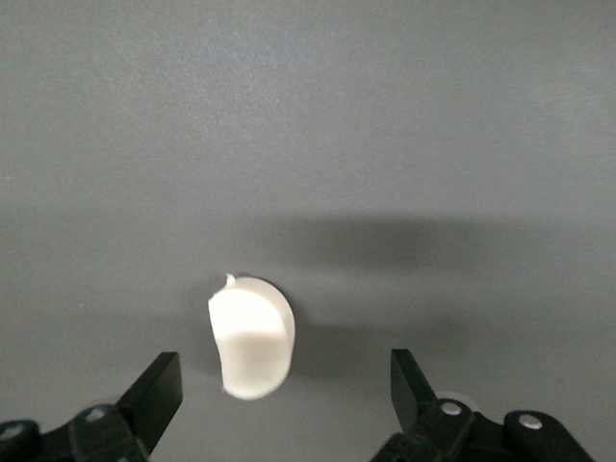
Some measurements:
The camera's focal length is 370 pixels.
Distance of the point at (x=573, y=319) from the lens? Give it in m.
Answer: The camera is 0.225 m from the point at (x=573, y=319).
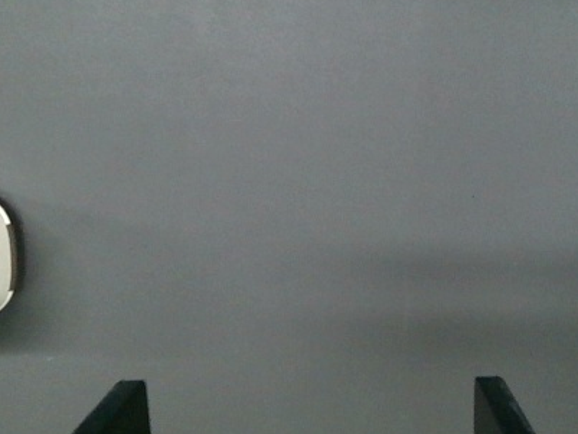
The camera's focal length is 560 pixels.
Distance of the point at (x=358, y=206) from the lens? Give it in m.
Answer: The camera is 0.570 m from the point at (x=358, y=206).
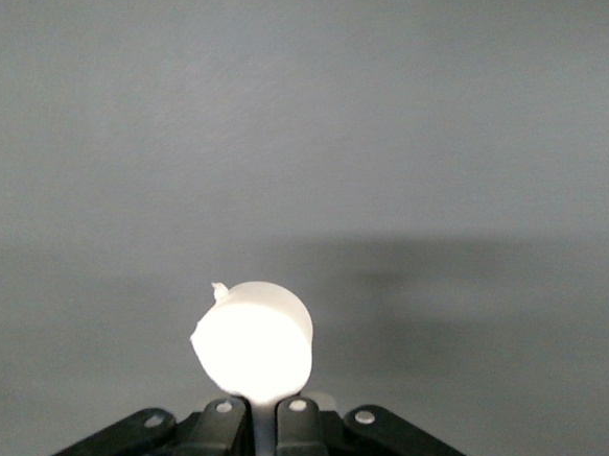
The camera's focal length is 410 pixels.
Distance of the point at (x=413, y=193) from the lens? Give it in m.
Answer: The camera is 0.275 m from the point at (x=413, y=193).
